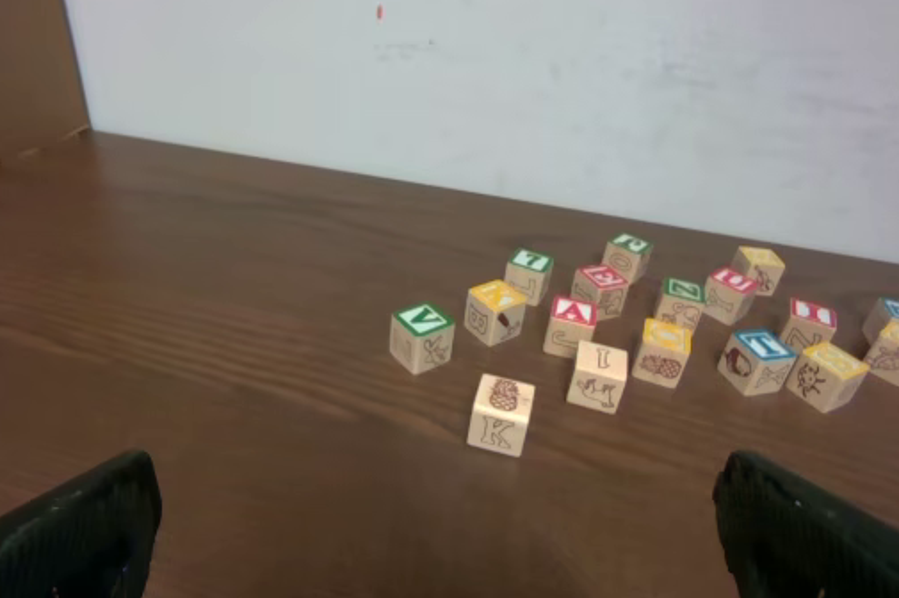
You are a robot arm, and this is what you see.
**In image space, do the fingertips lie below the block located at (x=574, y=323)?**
yes

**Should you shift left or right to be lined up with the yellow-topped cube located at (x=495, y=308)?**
right

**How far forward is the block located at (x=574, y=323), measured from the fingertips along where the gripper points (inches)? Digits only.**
10.3

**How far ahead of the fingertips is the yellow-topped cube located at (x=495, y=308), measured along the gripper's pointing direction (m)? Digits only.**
0.268

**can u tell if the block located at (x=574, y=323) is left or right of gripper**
right

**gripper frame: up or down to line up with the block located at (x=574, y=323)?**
down

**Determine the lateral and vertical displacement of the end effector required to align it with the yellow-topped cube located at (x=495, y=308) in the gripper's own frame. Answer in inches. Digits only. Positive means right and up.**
(1.6, -4.5)

